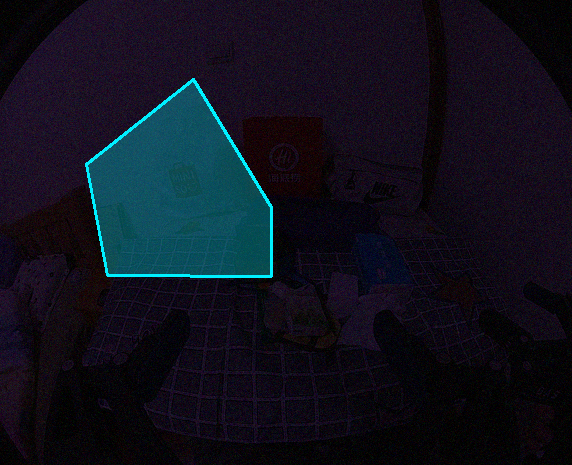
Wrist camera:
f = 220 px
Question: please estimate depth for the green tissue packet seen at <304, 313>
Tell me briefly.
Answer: Around 30.4 cm.

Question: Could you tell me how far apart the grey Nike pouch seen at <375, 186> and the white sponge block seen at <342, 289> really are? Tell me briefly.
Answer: About 41.2 cm.

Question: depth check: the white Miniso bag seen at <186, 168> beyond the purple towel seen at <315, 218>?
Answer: no

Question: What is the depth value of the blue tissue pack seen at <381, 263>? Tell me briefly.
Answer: Somewhere near 37.4 cm.

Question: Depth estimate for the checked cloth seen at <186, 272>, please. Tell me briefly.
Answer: Approximately 43.8 cm.

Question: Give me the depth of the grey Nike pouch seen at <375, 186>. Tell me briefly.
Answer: Somewhere near 61.6 cm.

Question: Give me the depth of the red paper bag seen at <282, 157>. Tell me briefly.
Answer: Somewhere near 59.8 cm.

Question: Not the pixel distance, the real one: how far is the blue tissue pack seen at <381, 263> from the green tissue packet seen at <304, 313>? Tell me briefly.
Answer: It's about 17.8 cm.

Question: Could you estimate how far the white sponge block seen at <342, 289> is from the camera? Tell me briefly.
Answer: 35.8 cm.

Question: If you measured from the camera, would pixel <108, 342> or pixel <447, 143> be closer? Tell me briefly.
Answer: It's pixel <108, 342>.

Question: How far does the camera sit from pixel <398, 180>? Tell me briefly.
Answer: I'd say 61.5 cm.

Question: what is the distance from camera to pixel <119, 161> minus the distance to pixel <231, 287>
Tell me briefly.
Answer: 22.2 cm behind.

